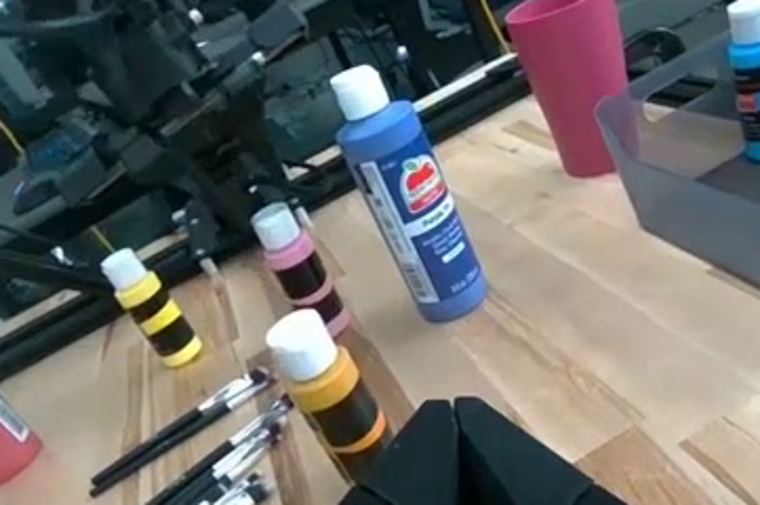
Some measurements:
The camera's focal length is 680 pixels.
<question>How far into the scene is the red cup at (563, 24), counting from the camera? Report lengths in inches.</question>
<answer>It's 18.2 inches away.</answer>
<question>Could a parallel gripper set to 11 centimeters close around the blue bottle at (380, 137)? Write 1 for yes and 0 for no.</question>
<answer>1</answer>
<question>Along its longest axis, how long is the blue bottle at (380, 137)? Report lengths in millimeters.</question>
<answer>It comes to about 167 millimeters.</answer>
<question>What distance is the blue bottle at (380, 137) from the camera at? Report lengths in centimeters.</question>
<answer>Depth: 38.5 centimeters.</answer>
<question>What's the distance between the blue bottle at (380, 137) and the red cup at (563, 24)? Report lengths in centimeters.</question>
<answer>Just about 17.4 centimeters.</answer>
